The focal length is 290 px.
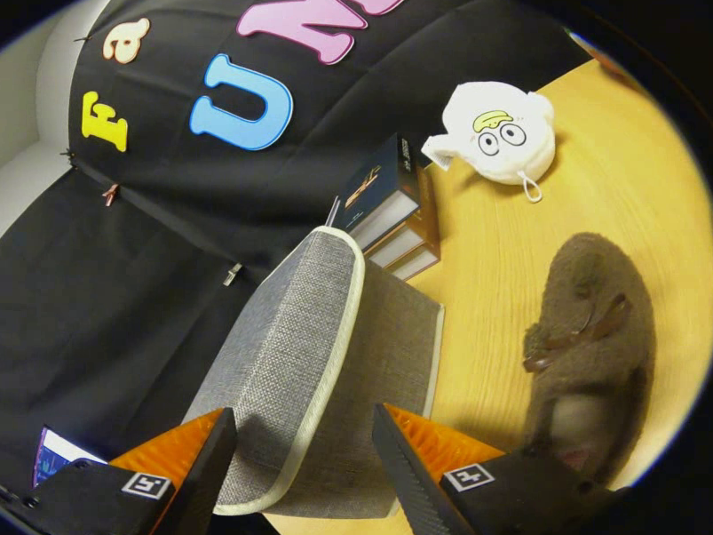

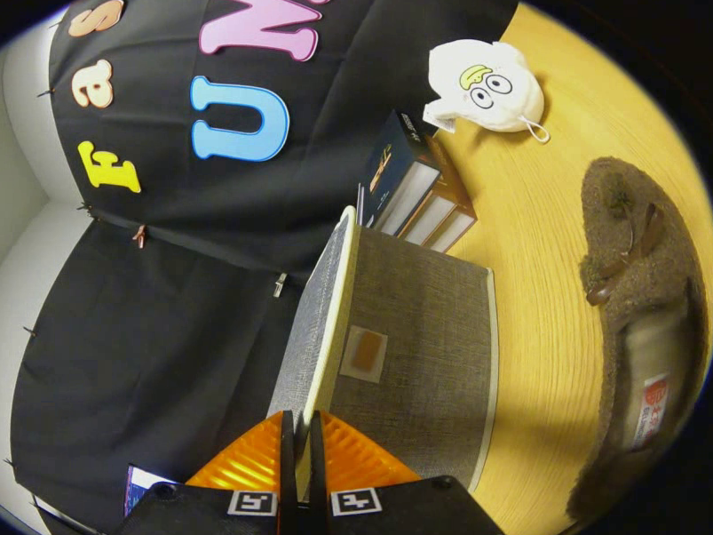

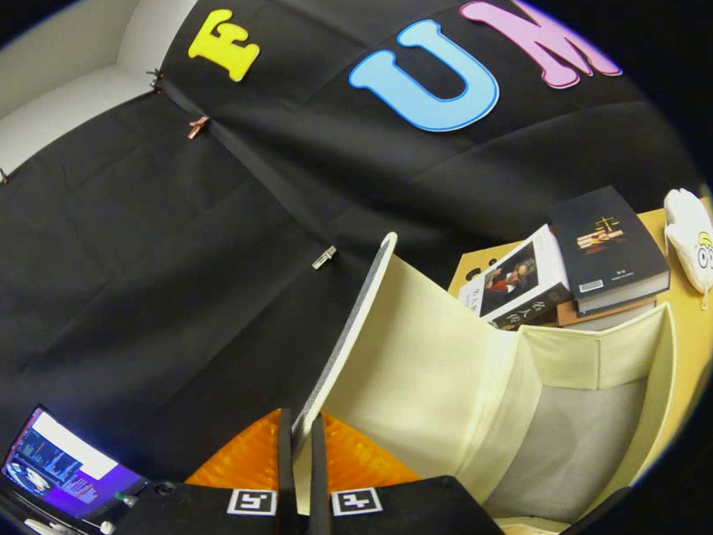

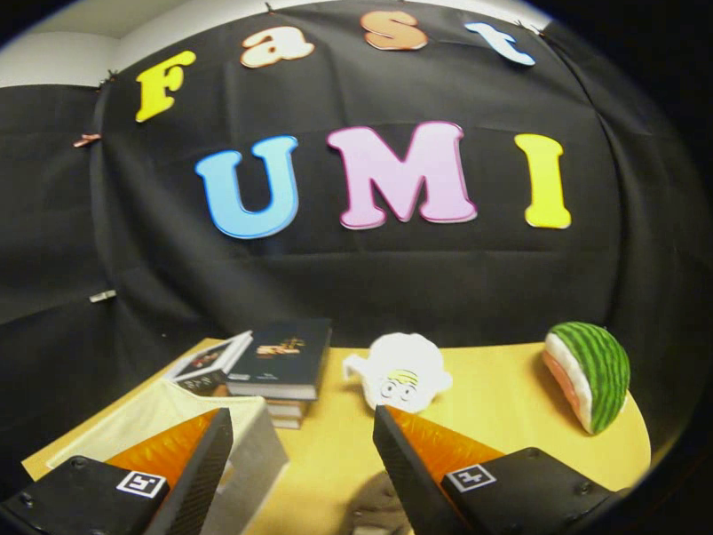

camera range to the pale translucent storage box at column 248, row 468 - 9 inches
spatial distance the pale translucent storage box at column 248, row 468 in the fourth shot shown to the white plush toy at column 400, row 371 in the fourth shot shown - 11 inches
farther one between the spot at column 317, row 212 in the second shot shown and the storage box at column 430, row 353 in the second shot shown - the spot at column 317, row 212 in the second shot shown
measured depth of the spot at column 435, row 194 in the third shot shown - 29 inches
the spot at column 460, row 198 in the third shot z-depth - 28 inches
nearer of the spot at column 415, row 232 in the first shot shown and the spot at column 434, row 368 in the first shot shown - the spot at column 434, row 368 in the first shot shown
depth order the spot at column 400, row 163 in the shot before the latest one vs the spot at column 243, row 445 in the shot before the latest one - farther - the spot at column 400, row 163 in the shot before the latest one
